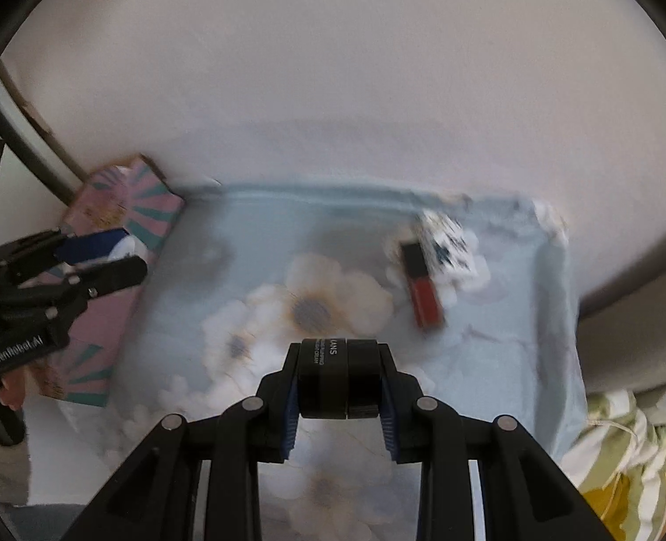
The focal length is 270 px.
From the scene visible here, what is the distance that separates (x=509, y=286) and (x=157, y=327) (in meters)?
0.386

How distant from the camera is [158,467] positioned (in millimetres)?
46

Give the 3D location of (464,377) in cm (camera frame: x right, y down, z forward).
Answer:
(11.1, 9.0, 19.7)

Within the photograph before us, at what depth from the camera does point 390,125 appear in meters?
0.196

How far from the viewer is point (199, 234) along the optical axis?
314 millimetres

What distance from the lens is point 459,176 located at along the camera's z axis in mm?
214

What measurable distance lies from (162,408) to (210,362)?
0.088 meters

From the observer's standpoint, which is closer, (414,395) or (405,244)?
(414,395)

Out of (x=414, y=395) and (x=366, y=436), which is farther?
(x=366, y=436)

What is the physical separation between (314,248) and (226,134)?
16.1 cm

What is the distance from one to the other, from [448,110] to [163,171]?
0.387m

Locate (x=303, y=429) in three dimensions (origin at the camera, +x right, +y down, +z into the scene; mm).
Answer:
(-25, 135, 201)

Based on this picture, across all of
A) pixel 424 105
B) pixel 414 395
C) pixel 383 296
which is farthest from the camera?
pixel 383 296

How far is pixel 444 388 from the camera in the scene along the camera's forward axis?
0.197 metres

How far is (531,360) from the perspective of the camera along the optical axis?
18.6 cm

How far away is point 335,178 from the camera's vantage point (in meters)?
0.273

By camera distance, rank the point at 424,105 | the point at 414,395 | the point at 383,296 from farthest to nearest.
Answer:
the point at 383,296
the point at 424,105
the point at 414,395

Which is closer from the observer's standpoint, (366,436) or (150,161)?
(366,436)

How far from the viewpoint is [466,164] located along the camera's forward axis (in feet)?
0.656

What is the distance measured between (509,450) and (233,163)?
347 mm

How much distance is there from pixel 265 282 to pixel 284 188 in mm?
115

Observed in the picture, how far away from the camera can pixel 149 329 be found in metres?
0.270

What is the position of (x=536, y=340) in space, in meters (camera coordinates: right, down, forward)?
(0.189, 0.063, 0.193)
